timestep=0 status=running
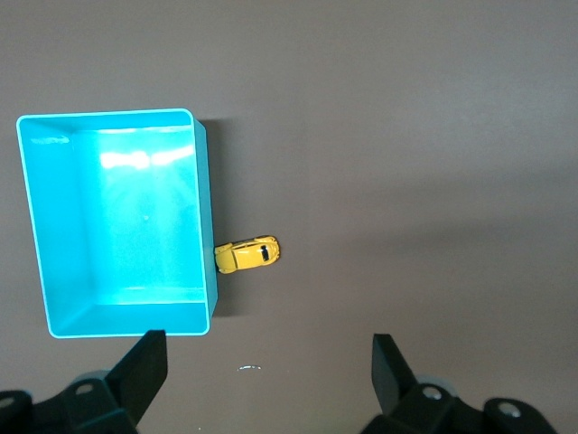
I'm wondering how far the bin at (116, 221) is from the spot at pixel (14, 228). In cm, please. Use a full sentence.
The 3D distance between the spot at pixel (14, 228) and the bin at (116, 221) comes to 17.7 cm.
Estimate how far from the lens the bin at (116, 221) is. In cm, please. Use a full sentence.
The bin at (116, 221) appears at a camera distance of 58.7 cm.
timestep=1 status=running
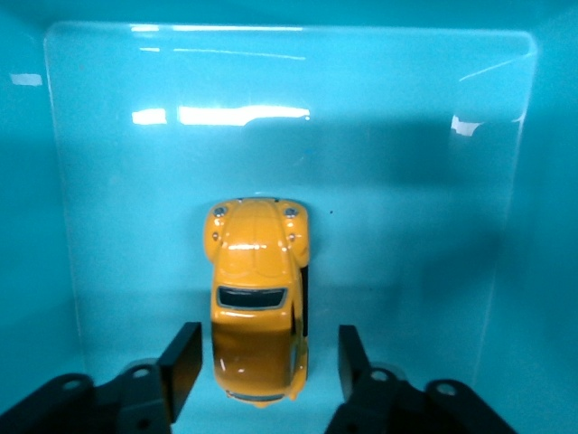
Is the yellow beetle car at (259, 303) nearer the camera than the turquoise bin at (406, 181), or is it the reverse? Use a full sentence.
The nearer to the camera, of the yellow beetle car at (259, 303) and the turquoise bin at (406, 181), is the yellow beetle car.
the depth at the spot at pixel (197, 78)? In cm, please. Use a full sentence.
The camera sees the spot at pixel (197, 78) at a depth of 15.9 cm.
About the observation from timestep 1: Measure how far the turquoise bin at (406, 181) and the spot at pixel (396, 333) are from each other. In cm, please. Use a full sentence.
Measured in 3D, the distance from the turquoise bin at (406, 181) to the spot at pixel (396, 333) is 8.0 cm.
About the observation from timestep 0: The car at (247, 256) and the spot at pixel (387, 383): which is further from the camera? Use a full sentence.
Looking at the car at (247, 256) and the spot at pixel (387, 383), the one further back is the car at (247, 256).
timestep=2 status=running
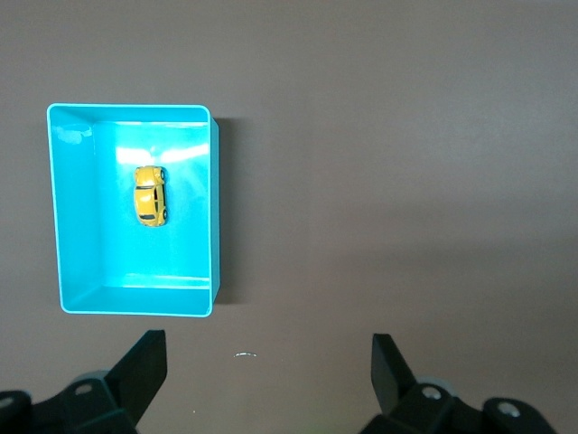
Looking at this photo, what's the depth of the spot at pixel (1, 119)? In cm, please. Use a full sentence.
The image puts the spot at pixel (1, 119) at a depth of 60.6 cm.
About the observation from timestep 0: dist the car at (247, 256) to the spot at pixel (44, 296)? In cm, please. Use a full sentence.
The spot at pixel (44, 296) lies at a distance from the car at (247, 256) of about 29.8 cm.
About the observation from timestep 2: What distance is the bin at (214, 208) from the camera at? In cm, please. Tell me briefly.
The bin at (214, 208) is at a depth of 57.0 cm.
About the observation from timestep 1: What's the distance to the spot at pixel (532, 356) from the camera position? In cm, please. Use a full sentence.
Relative to the camera, the spot at pixel (532, 356) sits at a depth of 15.0 cm.
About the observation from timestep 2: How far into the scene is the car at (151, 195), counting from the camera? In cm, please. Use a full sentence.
The distance between the lens and the car at (151, 195) is 58.6 cm.
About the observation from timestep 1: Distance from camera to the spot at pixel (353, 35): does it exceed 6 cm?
Yep.
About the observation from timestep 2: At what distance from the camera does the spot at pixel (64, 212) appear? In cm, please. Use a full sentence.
The distance between the lens and the spot at pixel (64, 212) is 54.5 cm.
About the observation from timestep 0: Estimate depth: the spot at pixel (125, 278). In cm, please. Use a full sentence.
From the lens, the spot at pixel (125, 278) is about 60.4 cm away.
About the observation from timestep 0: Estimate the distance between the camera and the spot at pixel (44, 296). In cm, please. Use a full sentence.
As far as I can tell, the spot at pixel (44, 296) is 50.5 cm from the camera.
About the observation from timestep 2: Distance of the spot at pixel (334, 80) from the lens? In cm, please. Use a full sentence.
From the lens, the spot at pixel (334, 80) is about 59.3 cm away.
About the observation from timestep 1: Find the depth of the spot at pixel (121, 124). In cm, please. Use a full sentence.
From the lens, the spot at pixel (121, 124) is about 16.5 cm away.
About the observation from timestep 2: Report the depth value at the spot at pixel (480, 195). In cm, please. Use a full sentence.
The depth at the spot at pixel (480, 195) is 61.6 cm.
